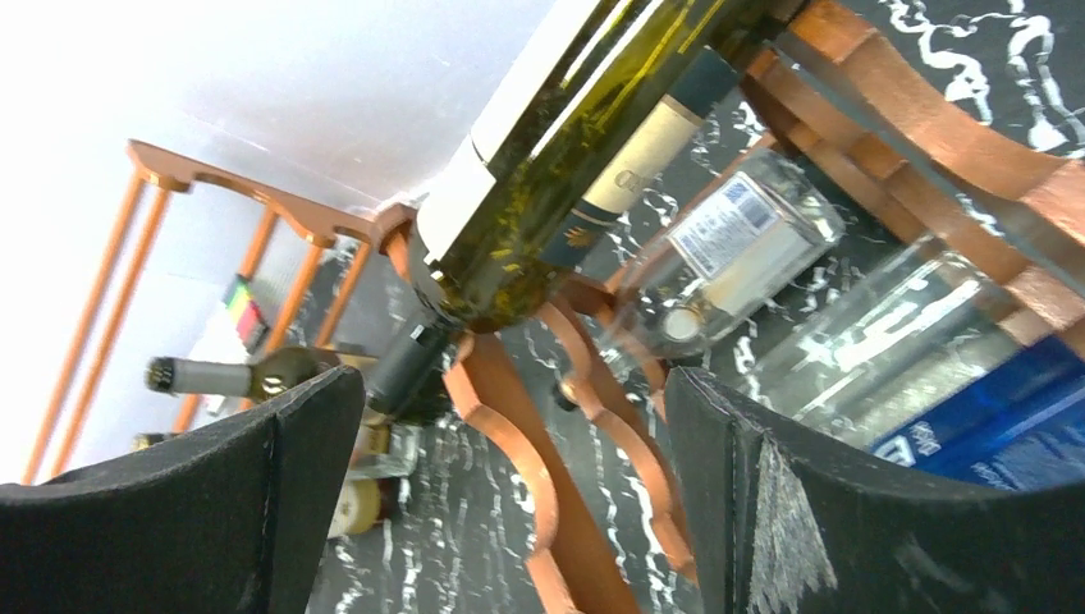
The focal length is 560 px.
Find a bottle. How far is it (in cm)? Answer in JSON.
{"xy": [612, 88], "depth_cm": 19.5}
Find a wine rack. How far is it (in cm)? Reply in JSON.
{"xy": [1026, 184], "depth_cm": 15.2}
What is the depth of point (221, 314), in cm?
66.0
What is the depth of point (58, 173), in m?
0.639
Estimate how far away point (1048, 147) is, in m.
0.347
